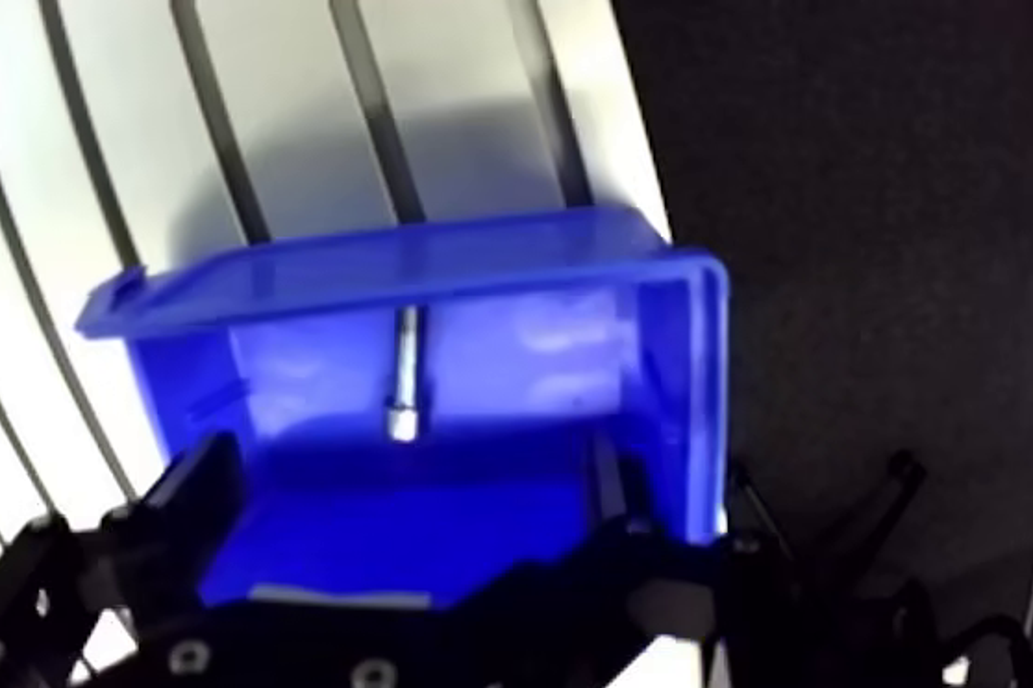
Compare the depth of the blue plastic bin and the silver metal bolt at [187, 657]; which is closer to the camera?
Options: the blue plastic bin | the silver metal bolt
the silver metal bolt
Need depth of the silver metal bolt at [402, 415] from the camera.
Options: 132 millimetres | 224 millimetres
224 millimetres
